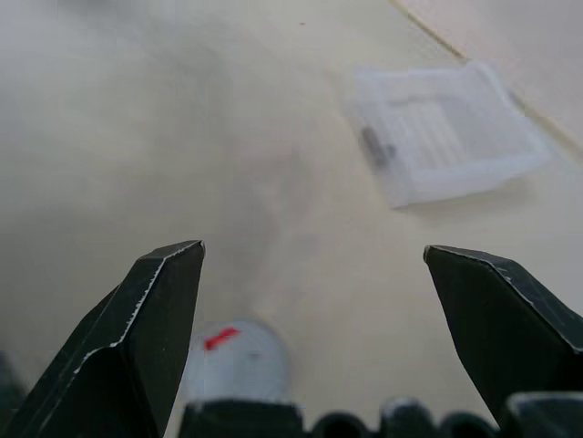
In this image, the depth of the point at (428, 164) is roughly 25.5 centimeters.
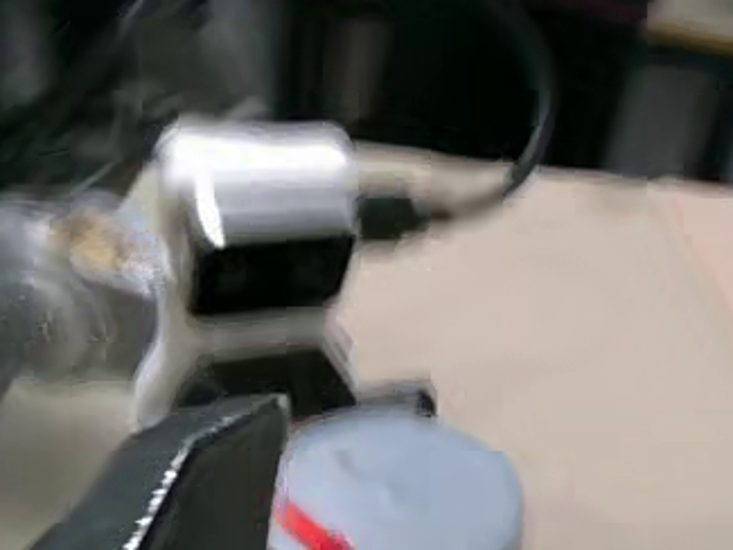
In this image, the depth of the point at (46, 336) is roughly 32.9 centimeters.
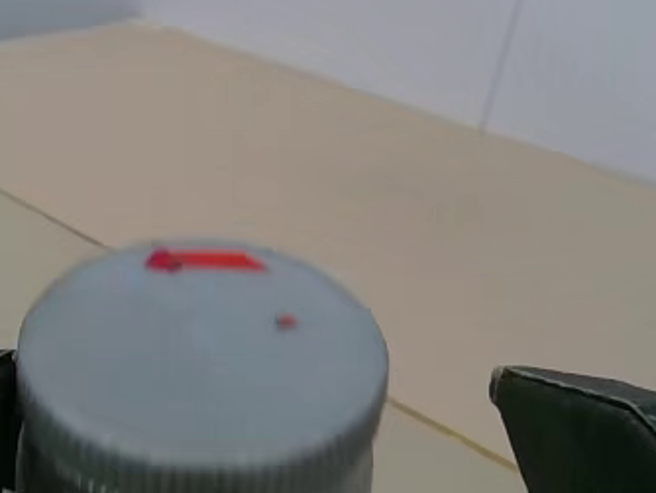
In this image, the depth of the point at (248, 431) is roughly 8.0 centimeters.
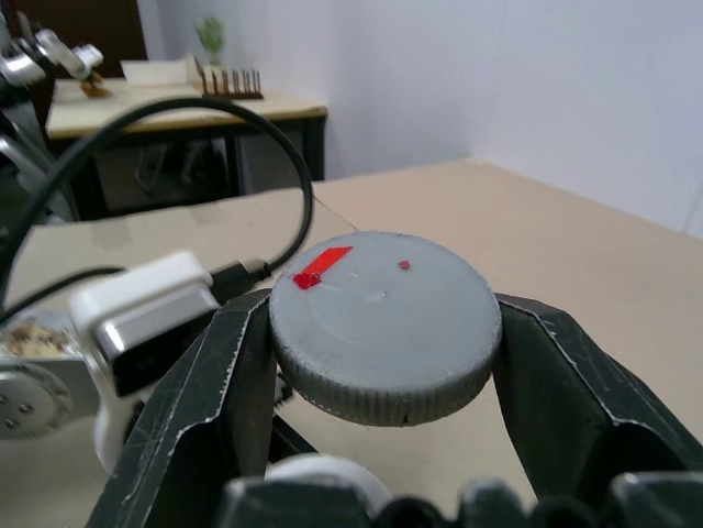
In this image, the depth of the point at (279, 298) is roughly 8.9 centimeters.
